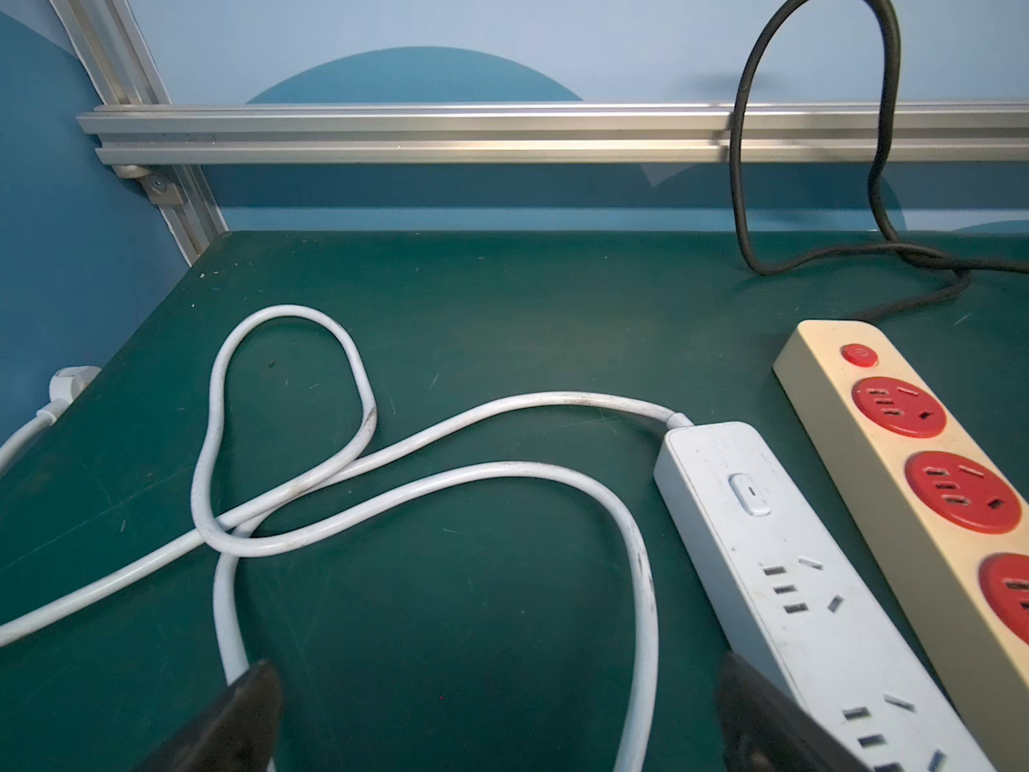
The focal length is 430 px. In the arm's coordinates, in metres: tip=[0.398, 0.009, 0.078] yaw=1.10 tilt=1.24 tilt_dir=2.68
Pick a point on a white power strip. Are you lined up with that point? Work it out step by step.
White power strip: pixel (775, 574)
Going straight down, the gripper lands at: (499, 732)
Gap right in the picture: about 0.095 m
Gap up in the picture: about 0.037 m
Picture right, in the arm's axes = (cos(yaw), sin(yaw)) = (cos(1.10), sin(1.10)) = (0.454, 0.891)
Picture up, in the arm's axes = (-sin(yaw), cos(yaw)) = (-0.891, 0.454)
Move = gap right * picture right + gap up * picture up = 0.095 * (0.454, 0.891) + 0.037 * (-0.891, 0.454) = (0.010, 0.101) m
New position = tip + move = (0.398, 0.009) + (0.010, 0.101) = (0.408, 0.110) m
Distance to move = sqrt(0.010^2 + 0.101^2) = 0.101 m
Lined up (within 0.02 m)? 0.101 >= 0.02, so no
